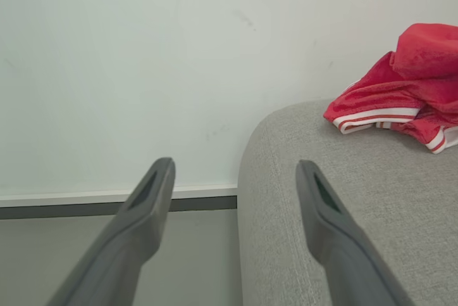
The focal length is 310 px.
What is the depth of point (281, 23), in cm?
53.0
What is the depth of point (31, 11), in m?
0.50
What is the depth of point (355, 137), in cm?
34.0
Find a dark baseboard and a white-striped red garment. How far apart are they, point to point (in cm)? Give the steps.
Dark baseboard: pixel (212, 203), depth ≈ 73.2 cm
White-striped red garment: pixel (446, 89), depth ≈ 27.7 cm
Offset across the image ≈ 31.2 cm
Depth offset = 73.2 - 27.7 = 45.5 cm
Distance = √(offset across the image² + depth offset²) = √(31.2² + 45.5²) = 55.2 cm
